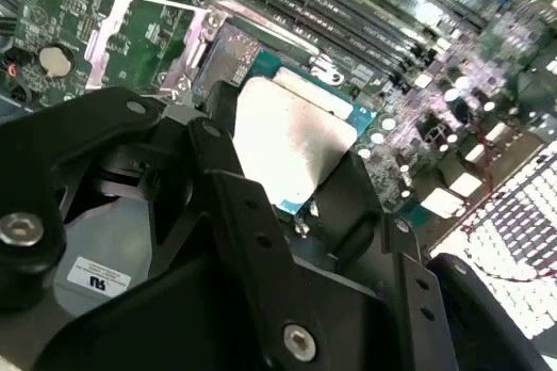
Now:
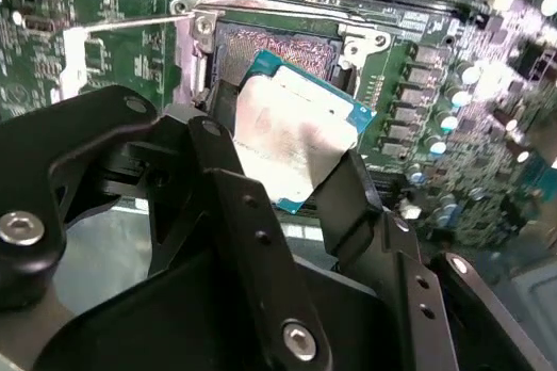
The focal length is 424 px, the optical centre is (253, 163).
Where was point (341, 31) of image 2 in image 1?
[311, 61]
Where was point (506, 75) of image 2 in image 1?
[411, 132]
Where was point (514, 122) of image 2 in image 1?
[407, 167]
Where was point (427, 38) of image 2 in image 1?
[368, 88]
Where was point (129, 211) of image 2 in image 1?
hidden
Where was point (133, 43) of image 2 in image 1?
[153, 12]
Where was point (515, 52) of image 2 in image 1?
[422, 119]
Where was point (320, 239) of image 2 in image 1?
hidden
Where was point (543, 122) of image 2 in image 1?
[426, 173]
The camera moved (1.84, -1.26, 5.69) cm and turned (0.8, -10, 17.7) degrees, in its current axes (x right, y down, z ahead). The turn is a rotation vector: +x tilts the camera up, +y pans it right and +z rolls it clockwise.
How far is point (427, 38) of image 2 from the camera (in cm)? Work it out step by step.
Same point in image 1: (368, 88)
Lens distortion: small
Without the rotation = (368, 88) rotated by (-0.8, 10, -17.7) degrees = (421, 45)
Parallax in y = 45 − 38 = 7 px, too small to triangulate
Depth by eye ≈ 19.7 cm
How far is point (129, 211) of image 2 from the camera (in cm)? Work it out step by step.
Same point in image 1: hidden, so can't triangulate
Depth by eye ≈ 25.5 cm
